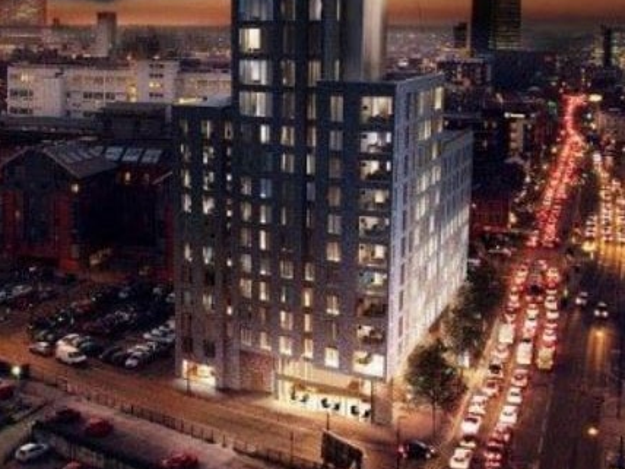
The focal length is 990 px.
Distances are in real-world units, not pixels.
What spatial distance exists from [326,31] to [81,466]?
29.3m

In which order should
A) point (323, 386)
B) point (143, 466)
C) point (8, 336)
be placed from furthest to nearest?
1. point (8, 336)
2. point (323, 386)
3. point (143, 466)

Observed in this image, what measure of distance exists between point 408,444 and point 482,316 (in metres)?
23.3

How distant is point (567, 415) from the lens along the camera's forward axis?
6234 centimetres

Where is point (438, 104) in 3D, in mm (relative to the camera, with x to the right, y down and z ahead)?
(8912, -9197, 70451)

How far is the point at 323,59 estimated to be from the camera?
201 feet

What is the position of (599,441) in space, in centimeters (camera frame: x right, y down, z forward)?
(1640, 1185, 5824)

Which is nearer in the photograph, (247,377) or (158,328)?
(247,377)

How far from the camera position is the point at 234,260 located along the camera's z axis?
64.9 m

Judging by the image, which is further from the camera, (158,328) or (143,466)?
(158,328)

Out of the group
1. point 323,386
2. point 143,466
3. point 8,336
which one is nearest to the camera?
point 143,466

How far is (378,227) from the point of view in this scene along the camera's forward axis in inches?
2390

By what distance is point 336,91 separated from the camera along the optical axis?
2354 inches

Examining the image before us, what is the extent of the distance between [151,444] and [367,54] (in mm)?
27895

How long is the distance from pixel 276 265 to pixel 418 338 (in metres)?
12.5

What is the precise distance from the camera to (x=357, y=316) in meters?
61.4

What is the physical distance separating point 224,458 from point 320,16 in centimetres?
2691

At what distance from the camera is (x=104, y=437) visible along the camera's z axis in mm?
56807

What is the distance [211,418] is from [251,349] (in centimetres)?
597

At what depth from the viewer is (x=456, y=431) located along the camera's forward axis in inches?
2343

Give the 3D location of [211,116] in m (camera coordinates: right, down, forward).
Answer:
(-6.66, -7.77, 64.77)

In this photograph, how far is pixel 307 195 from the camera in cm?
6220

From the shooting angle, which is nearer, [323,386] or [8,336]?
[323,386]
